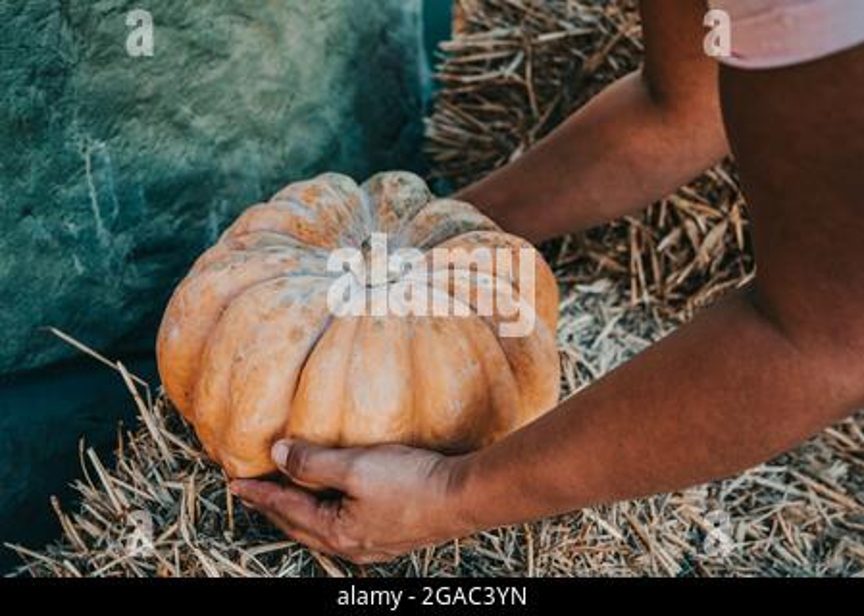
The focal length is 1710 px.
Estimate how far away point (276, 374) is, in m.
1.269
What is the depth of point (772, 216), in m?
1.032
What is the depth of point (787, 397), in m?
1.078
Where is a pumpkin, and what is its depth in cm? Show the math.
Pixel: (351, 364)
Endpoints: (158, 333), (555, 326)
Span in the image = √((555 − 158)² + (333 − 326)²) = 397 px
True span ≈ 30.0 cm
Depth = focal length × true span ÷ span in the image = 1710 × 30.0 ÷ 397 = 129.2 cm
